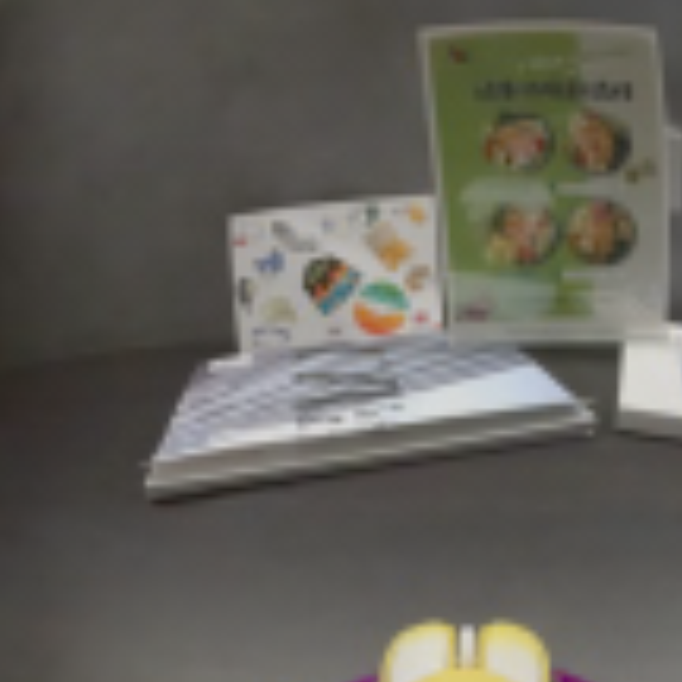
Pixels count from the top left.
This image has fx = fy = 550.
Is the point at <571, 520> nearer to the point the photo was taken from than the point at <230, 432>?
Yes.
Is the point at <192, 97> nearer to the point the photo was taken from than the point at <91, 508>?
No.
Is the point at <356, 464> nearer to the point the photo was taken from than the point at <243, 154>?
Yes.
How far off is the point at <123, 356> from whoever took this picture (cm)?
66.7 cm.
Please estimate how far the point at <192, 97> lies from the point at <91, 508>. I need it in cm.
46.9 cm.
